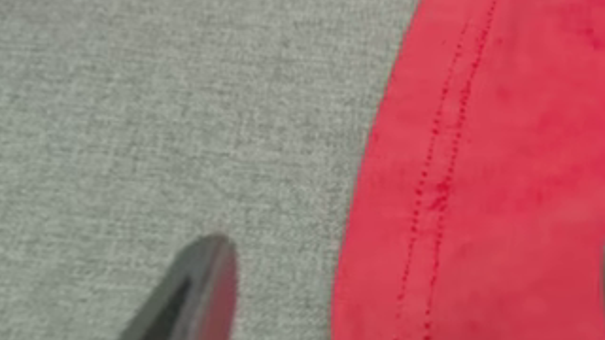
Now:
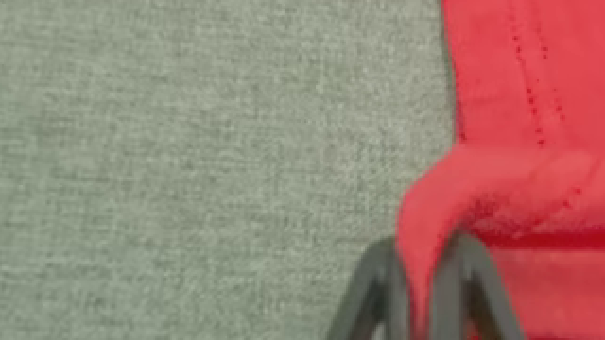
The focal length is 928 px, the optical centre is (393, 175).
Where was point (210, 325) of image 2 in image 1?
out of view
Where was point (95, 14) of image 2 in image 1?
hidden
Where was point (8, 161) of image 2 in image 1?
out of view
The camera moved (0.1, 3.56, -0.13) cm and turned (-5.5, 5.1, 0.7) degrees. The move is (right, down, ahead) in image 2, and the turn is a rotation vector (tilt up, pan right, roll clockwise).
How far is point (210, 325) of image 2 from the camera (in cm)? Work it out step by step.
Match in image 1: out of view, so can't triangulate
Depth ~ 13.5 cm
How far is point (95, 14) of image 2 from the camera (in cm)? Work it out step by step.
Match in image 1: hidden, so can't triangulate
Depth ~ 15.9 cm
